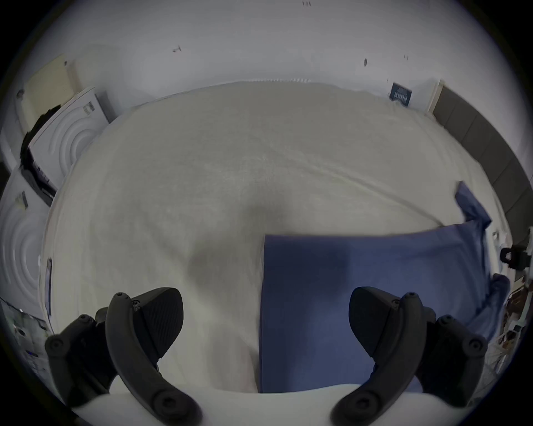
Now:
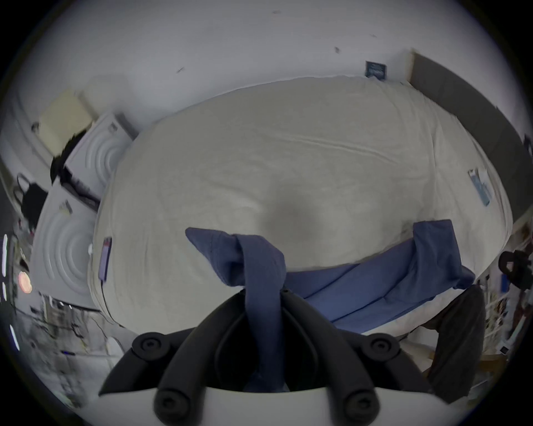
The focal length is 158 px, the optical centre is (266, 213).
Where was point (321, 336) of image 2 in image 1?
on the gripper
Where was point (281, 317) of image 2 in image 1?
on the gripper
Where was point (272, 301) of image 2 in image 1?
on the gripper
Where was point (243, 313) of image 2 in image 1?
on the gripper
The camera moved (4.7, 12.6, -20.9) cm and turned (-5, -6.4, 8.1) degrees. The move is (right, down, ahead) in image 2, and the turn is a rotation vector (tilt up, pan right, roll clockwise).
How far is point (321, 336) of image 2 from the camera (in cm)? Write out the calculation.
Same point in image 1: it moves with the camera, so can't triangulate
Estimated depth ≈ 4.9 cm
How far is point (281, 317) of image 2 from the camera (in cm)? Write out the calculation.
Same point in image 1: it moves with the camera, so can't triangulate
Estimated depth ≈ 7.5 cm
